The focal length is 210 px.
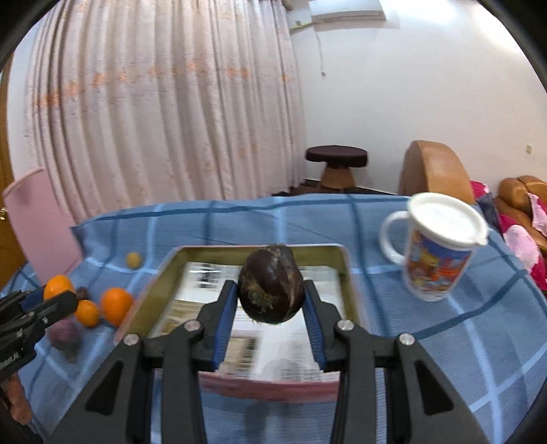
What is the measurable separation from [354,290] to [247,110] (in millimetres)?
1752

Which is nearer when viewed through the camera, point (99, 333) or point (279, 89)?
point (99, 333)

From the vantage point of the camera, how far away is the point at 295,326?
188 millimetres

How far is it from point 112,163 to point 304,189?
2008 millimetres

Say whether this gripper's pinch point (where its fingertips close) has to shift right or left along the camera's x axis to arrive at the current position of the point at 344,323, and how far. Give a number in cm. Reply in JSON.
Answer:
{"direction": "right", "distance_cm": 3.1}

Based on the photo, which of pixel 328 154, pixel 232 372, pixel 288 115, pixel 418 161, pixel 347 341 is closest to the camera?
pixel 347 341

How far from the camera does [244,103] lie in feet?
4.802

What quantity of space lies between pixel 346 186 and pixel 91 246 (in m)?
2.017

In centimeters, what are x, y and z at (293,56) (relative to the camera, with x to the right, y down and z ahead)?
(29.4, -197.5, 170.0)

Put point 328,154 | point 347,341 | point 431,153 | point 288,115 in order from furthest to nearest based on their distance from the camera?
1. point 288,115
2. point 328,154
3. point 431,153
4. point 347,341

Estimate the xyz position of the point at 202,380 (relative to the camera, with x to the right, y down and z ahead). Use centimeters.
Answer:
(-4.5, 10.2, 11.5)

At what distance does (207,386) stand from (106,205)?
1.134m

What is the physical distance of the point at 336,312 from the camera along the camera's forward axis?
86 millimetres

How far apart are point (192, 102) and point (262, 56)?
100.6 cm

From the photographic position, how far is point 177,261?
244 mm

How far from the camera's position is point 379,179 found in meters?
2.112

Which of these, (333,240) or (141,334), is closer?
(141,334)

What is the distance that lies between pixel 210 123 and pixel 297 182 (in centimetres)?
140.6

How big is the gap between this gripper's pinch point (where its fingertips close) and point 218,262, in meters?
0.143

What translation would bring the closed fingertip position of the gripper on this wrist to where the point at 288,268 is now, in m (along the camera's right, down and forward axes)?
(0.010, -0.019, -0.024)

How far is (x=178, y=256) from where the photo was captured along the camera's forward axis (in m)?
0.244

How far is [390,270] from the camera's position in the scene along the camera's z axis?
9.14 inches

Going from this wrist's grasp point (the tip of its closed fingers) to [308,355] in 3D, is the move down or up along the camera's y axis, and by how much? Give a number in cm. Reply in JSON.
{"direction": "down", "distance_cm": 7.0}

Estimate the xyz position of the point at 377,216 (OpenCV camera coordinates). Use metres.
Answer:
(0.151, -0.025, 0.259)

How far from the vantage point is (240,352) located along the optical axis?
0.168 m

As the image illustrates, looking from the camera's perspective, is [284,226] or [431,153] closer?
[284,226]

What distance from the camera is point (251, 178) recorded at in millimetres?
1775
